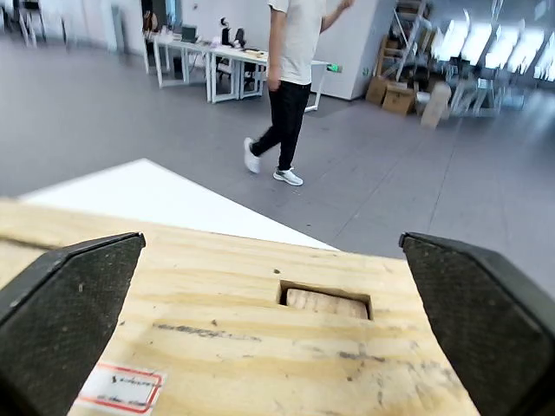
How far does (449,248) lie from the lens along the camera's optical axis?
7.3cm

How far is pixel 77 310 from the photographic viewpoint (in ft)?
0.224

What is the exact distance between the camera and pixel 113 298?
84 millimetres

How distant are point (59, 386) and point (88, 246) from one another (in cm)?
3.4

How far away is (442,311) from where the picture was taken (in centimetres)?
7.9

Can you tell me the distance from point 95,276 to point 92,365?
0.025 metres

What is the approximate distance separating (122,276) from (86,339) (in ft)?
0.073

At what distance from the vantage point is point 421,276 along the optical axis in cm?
8.9

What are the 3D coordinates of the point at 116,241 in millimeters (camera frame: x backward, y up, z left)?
(-83, -5, 50)

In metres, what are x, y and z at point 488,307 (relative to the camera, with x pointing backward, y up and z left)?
(-0.065, -0.020, -0.053)

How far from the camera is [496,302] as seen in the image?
0.207 feet

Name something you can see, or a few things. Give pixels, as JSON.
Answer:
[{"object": "small red-edged sticker", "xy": [117, 386]}]

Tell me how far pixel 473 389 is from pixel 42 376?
103 millimetres

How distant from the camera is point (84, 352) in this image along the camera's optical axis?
0.070 m

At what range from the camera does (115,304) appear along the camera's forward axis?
85mm
